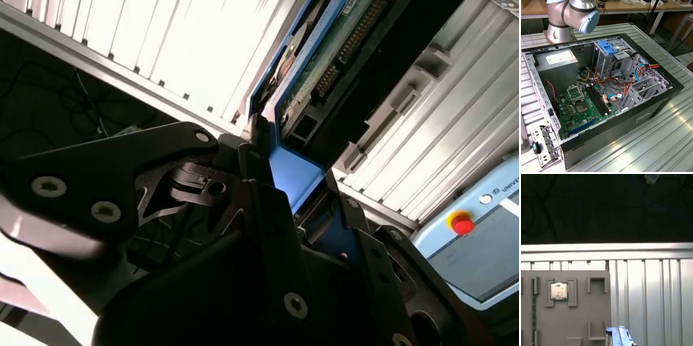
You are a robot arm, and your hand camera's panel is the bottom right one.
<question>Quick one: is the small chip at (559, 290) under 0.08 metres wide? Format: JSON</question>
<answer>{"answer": true}</answer>
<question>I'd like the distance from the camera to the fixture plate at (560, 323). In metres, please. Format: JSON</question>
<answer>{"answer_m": 0.460}</answer>
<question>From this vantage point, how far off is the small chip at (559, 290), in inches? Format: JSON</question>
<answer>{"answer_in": 17.7}</answer>
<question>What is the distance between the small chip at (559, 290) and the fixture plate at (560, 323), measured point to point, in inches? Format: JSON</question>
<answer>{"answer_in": 2.7}</answer>
